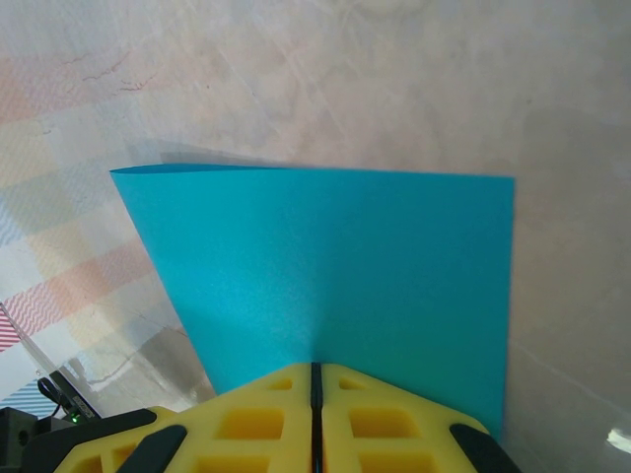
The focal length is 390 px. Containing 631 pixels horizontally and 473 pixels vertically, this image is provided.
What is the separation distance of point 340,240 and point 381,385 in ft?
0.10

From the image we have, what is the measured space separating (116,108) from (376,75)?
77 mm

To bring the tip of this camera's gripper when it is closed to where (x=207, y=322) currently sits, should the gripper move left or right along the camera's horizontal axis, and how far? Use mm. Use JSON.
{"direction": "left", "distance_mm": 33}

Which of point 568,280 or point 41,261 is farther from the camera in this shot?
point 41,261

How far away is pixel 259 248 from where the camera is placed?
8.6 centimetres

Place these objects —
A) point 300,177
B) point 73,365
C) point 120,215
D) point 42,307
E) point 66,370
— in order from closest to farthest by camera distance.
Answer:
point 300,177 → point 120,215 → point 42,307 → point 73,365 → point 66,370

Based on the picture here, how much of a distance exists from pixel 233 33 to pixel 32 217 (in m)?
0.21

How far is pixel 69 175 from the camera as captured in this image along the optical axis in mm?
146

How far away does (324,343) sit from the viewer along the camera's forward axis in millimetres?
88

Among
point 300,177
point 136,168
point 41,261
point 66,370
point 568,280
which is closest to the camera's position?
point 568,280

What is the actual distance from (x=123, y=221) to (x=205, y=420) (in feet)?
0.29

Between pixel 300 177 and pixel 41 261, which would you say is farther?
pixel 41 261

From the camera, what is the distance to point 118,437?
13.1 cm

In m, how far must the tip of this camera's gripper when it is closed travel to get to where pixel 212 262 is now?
0.04

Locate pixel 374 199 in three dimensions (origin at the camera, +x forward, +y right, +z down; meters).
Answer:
(0.061, 0.010, -0.006)

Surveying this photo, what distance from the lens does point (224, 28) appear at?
0.07 m

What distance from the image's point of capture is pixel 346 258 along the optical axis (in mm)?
71

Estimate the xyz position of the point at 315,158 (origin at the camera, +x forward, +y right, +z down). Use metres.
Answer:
(0.065, 0.001, -0.013)

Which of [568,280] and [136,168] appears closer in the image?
[568,280]

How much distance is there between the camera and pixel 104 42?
0.09 metres

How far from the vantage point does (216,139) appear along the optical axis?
0.08 metres

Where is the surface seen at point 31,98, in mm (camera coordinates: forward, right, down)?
(135, -99, -49)

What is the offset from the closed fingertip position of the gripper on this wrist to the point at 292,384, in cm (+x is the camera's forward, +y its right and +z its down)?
(-1.3, -0.5, -0.5)

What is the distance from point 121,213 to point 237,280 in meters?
0.06

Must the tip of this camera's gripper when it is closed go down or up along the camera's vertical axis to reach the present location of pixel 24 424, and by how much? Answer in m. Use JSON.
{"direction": "down", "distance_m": 0.040}

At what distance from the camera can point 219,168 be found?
0.267 feet

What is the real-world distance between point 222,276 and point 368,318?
4.3cm
